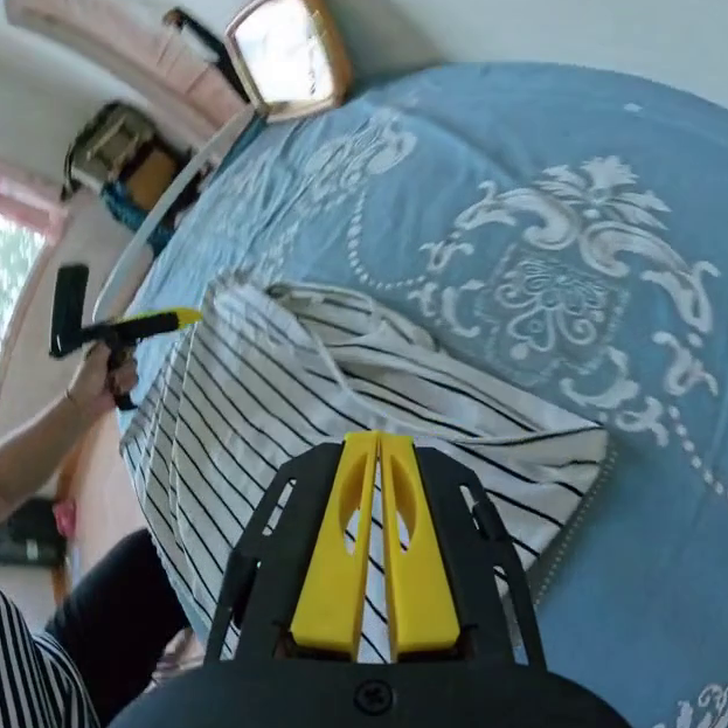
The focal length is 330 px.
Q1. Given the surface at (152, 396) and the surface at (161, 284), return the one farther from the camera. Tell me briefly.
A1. the surface at (161, 284)

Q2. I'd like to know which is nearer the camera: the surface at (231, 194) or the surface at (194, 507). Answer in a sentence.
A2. Pretty sure it's the surface at (194, 507).

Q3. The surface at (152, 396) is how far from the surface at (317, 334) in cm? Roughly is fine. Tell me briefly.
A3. roughly 46 centimeters

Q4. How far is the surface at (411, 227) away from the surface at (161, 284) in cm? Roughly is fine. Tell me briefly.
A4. Estimated: 85 centimeters.

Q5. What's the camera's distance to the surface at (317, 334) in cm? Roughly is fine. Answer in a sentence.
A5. I'd estimate 41 centimeters.

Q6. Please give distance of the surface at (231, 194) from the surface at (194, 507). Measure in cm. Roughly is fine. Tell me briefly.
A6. Estimated: 88 centimeters.

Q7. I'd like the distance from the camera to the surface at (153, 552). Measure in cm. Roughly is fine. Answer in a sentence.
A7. The depth is 46 centimeters.

